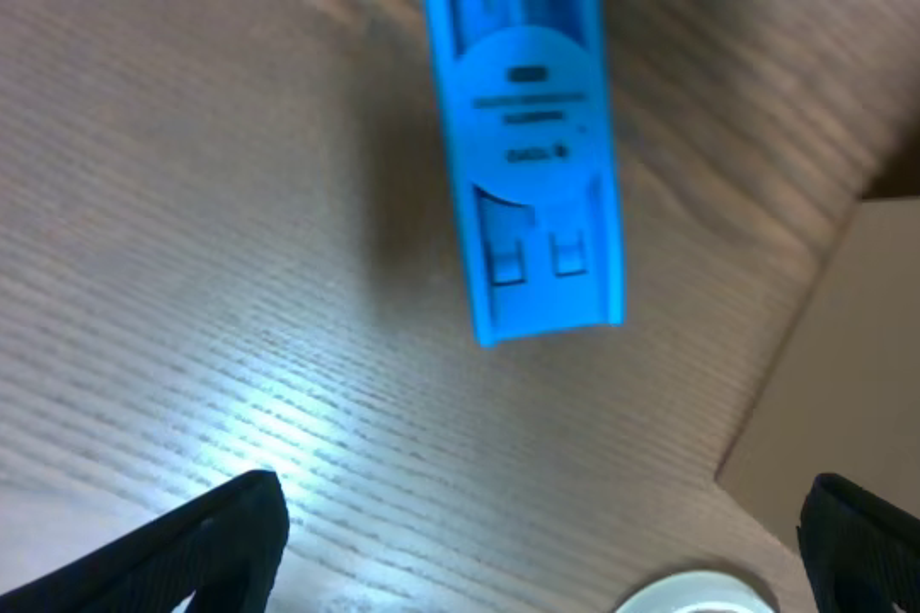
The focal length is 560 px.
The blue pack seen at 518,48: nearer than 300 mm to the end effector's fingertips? Yes
